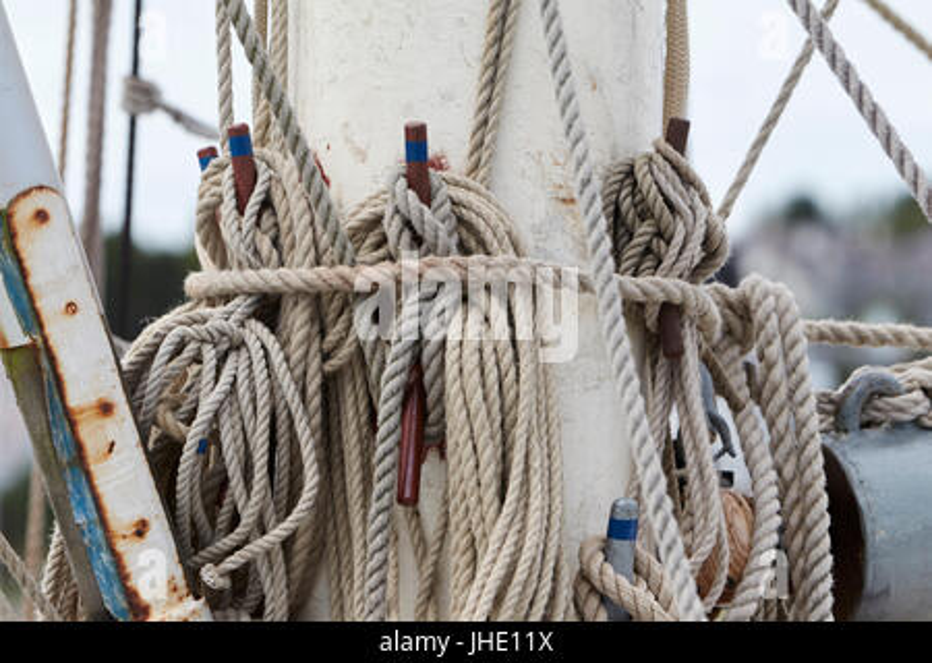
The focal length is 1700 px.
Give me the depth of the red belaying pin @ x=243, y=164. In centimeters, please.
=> 180.1 centimeters
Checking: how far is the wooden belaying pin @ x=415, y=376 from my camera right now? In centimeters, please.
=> 171.8 centimeters
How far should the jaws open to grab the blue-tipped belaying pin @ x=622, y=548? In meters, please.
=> 0.027 meters
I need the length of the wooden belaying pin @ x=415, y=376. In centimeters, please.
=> 38.3 centimeters
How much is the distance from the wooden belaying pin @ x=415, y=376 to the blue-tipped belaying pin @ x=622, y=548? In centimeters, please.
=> 27.2 centimeters
